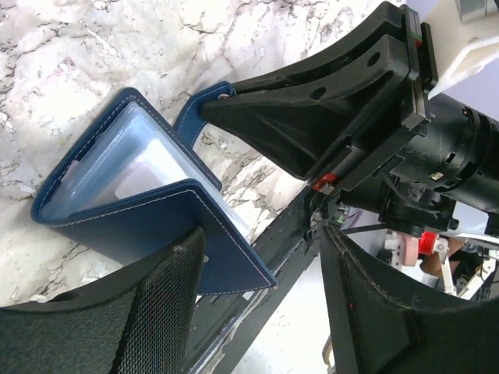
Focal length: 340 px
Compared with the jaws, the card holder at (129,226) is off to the left.
